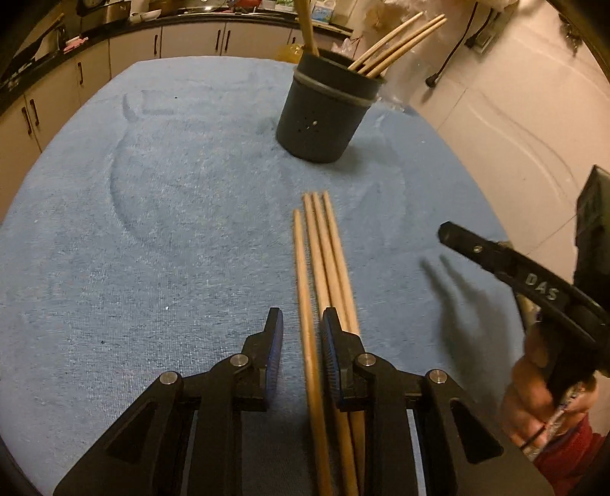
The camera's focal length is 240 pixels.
<question>From the dark holder seen at (x=324, y=115), how far is the blue cloth seen at (x=152, y=229)?</question>
<answer>~0.159m</answer>
<question>Estimate depth: the blue cloth seen at (x=152, y=229).</question>
<answer>~0.133m</answer>
<question>need distance pixel (x=324, y=76) to pixel (x=279, y=181)</question>
<answer>~0.096m</answer>
